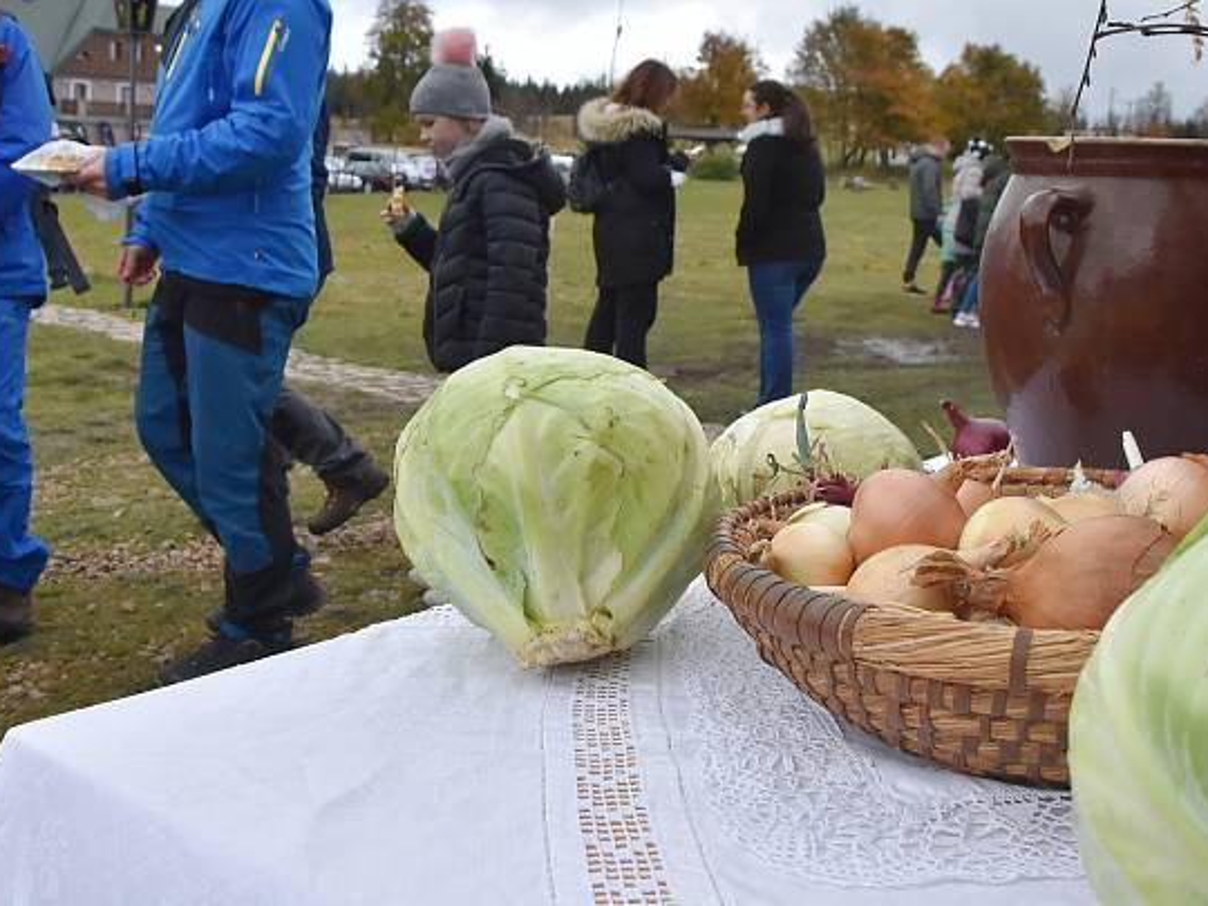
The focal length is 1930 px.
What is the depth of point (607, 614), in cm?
221.4
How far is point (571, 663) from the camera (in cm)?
225.2
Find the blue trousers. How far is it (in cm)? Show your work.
Pixel: (224, 437)
Edges: (193, 294), (265, 634)
Apparent size = sqrt((265 - 193)^2 + (634 - 294)^2) = 348 px
True size: about 79.7 cm
Depth = focal length * true size / apparent size = 1930 * 79.7 / 348 = 442.0 cm
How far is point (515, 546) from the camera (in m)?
2.218
